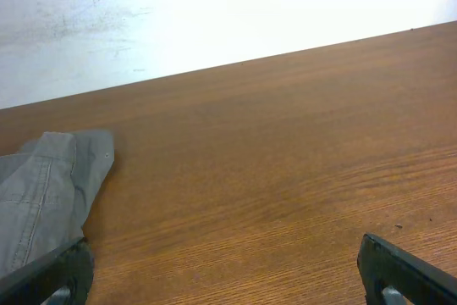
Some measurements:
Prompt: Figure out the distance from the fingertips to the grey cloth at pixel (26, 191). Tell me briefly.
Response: Around 26.6 centimeters, I'd say.

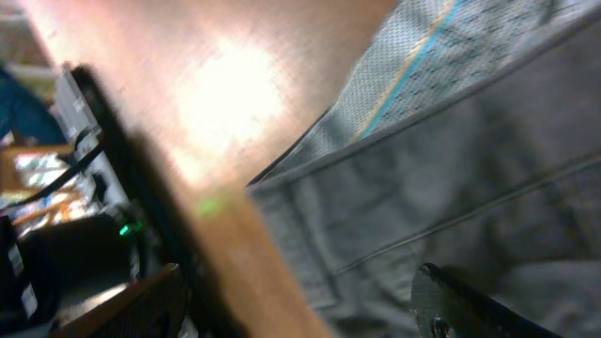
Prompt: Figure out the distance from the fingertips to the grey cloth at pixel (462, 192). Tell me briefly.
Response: Around 7.3 centimeters, I'd say.

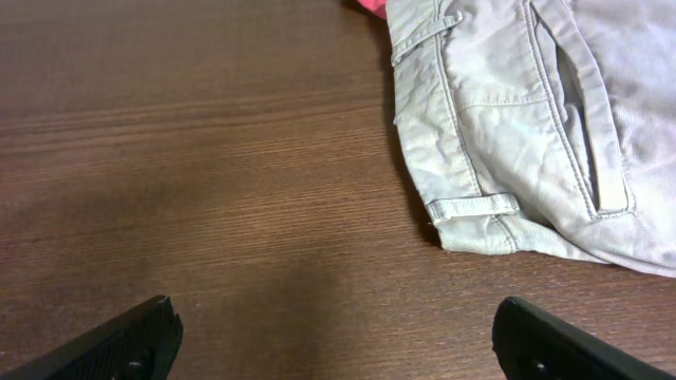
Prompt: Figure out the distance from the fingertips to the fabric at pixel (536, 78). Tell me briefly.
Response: Around 18.8 centimeters, I'd say.

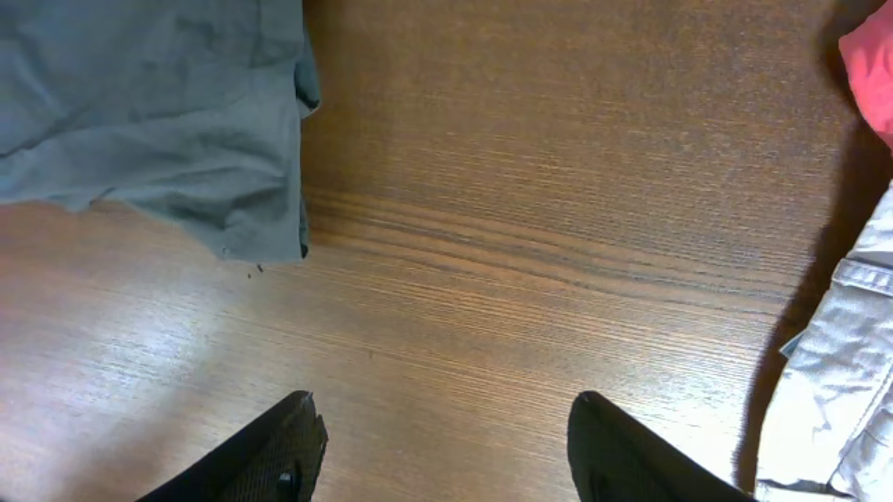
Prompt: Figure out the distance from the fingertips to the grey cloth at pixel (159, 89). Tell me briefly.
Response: Around 28.4 centimeters, I'd say.

